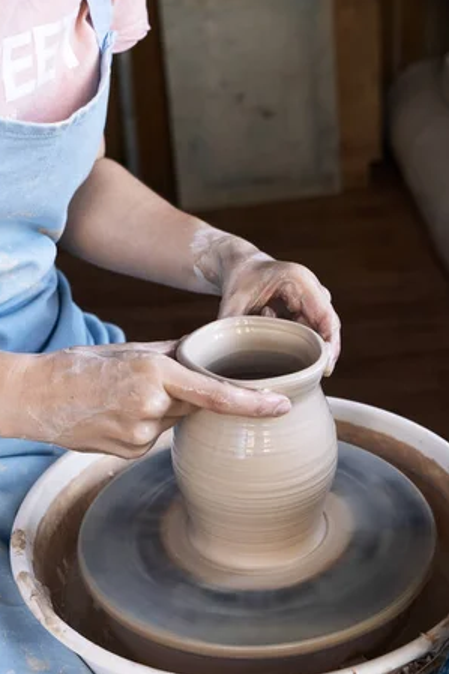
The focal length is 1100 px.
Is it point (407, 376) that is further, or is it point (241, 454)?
point (407, 376)

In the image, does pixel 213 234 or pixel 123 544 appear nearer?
pixel 123 544

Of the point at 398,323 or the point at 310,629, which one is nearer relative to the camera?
the point at 310,629

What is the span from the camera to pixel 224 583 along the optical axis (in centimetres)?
110

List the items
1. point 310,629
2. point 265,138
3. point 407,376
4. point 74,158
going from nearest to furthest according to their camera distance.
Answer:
point 310,629 < point 74,158 < point 407,376 < point 265,138

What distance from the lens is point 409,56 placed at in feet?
13.7

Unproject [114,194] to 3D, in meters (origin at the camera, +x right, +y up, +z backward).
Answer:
(-0.15, 0.19, -1.49)

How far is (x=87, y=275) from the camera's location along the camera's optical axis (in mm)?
3452

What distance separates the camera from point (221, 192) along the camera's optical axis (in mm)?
3834

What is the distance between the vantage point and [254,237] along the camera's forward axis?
3.59 m

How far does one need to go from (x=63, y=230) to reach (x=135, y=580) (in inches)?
21.3

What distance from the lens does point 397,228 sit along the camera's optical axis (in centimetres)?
361

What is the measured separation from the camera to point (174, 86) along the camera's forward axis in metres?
3.69

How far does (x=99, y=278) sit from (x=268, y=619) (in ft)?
8.11

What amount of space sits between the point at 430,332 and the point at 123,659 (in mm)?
2196

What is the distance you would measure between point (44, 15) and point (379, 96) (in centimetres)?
280

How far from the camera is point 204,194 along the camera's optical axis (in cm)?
383

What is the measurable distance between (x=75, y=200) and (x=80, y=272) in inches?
77.7

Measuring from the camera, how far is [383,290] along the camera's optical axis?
128 inches

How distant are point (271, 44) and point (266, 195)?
51cm

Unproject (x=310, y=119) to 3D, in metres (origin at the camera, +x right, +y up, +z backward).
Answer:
(0.29, 0.75, -3.80)

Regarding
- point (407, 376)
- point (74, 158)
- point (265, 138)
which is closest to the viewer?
point (74, 158)

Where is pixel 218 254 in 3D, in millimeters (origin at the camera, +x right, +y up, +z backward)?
(-7, 102, -1369)
